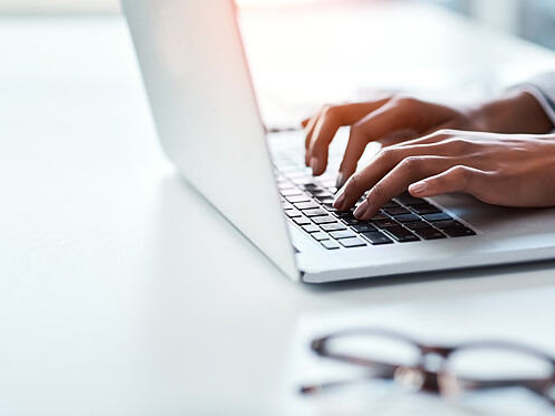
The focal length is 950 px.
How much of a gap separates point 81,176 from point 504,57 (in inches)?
38.8

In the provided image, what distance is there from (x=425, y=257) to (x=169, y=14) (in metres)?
0.31

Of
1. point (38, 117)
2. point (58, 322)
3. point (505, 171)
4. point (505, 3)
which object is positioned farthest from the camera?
point (505, 3)

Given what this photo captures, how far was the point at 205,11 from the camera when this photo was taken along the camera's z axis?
2.33ft

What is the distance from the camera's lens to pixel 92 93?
1.55 metres

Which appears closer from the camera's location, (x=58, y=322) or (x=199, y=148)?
(x=58, y=322)

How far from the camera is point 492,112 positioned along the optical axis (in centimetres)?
113

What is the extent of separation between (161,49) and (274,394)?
45 cm

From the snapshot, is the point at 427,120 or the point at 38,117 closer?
the point at 427,120

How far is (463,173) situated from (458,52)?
3.56 feet

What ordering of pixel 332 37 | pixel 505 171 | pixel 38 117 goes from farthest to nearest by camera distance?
pixel 332 37, pixel 38 117, pixel 505 171

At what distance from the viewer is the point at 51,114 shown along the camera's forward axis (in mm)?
1404

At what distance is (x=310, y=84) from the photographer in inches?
62.5

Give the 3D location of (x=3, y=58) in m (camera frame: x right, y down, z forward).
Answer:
(-0.52, -0.29, 1.82)

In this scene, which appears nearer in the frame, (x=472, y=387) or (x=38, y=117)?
(x=472, y=387)

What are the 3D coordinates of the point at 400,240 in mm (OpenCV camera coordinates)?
(98, 26, 760)

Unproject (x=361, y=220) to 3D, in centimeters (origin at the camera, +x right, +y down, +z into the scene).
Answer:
(7, 1, 81)

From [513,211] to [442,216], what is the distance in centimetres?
7

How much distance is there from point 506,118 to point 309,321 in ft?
1.81

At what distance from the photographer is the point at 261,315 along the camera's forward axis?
67 cm

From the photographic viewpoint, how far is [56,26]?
86.1 inches

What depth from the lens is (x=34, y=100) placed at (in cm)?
150

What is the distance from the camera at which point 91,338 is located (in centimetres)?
65
